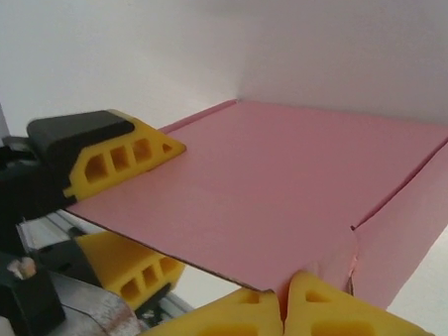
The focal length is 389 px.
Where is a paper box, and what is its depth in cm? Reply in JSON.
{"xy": [287, 179], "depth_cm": 14.2}
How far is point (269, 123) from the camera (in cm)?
20.5
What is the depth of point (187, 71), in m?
0.280
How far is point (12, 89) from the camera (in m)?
0.525
